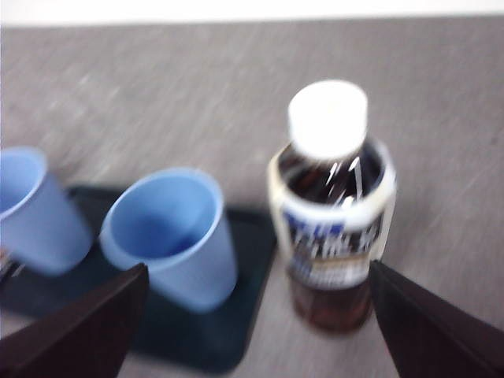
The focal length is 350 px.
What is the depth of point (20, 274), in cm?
35.6
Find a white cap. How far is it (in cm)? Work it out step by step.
Pixel: (327, 112)
Edges: (289, 120), (366, 120)
Apparent size = 366 − 289 = 77 px
Actual size ≈ 3.0 cm
Distance = focal length × actual size / apparent size = 350 × 3.0 / 77 = 13.6 cm
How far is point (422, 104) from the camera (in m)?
0.42
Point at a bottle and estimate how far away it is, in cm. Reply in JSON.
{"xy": [331, 180], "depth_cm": 14.8}
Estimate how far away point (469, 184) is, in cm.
34.5
